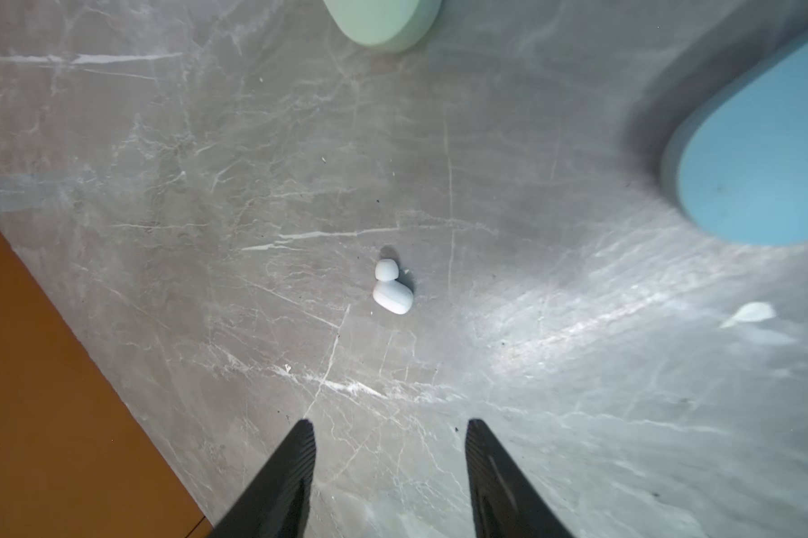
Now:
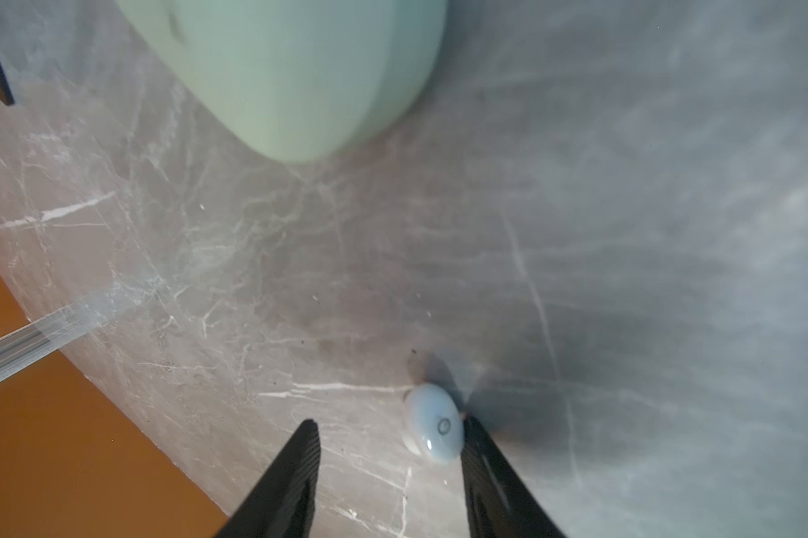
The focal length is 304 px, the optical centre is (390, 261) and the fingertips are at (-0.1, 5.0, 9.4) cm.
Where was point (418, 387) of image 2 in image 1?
[373, 230]
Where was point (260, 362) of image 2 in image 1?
[256, 216]
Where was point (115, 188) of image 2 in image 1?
[184, 50]
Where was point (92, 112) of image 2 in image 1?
out of view
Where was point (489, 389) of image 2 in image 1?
[415, 227]
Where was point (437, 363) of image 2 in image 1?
[389, 210]
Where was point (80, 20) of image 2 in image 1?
out of view
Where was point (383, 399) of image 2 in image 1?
[347, 243]
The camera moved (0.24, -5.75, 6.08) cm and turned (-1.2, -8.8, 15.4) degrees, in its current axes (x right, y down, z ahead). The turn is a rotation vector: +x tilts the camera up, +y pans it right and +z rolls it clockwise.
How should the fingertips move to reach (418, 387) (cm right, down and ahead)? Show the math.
Match in image 1: (373, 230)
Lens distortion: small
Corrected for the turn = (373, 230) rotated by (1.2, 8.8, -15.4) degrees = (411, 223)
Shift in y = 223 - 387 = -164 px
Pixels from centre = 223 - 261 = -38 px
Depth = (focal length · move down - pixels from centre · move ahead) / shift = (304 · (-5.75) - (-38) · 6.08) / (-164) = (-1748 - (-231.04)) / (-164) = -1516.96 / (-164) = 9.2 cm
Right of the camera ≈ 0.9 cm
Down from the camera ≈ 3.6 cm
From the fingertips = (right, down, depth) - fingertips = (0.9, 3.6, 9.2) - (-0.1, 5.0, 9.4) = (1.0, -1.4, -0.2) cm
Would closing now pinch that exact spot? maybe
